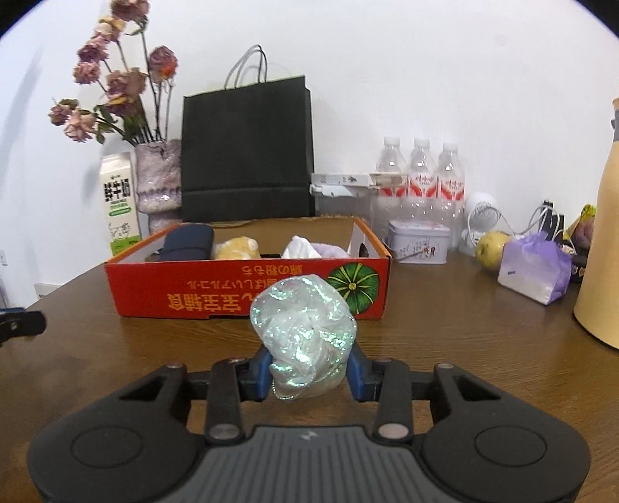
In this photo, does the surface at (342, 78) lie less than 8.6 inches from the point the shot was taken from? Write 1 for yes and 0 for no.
0

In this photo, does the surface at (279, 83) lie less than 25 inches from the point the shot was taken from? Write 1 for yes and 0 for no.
1

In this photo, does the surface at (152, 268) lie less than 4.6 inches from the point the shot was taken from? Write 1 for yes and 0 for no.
0

